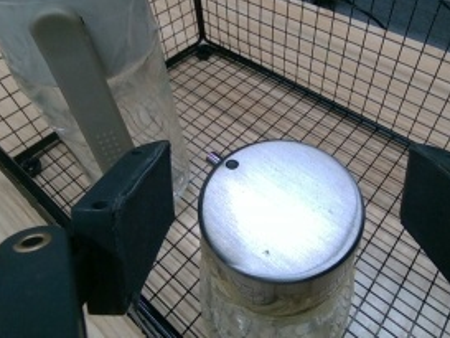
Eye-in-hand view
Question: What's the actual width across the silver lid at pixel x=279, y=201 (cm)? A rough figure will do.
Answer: roughly 5 cm

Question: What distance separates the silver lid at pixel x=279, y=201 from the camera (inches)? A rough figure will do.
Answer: Roughly 4 in.

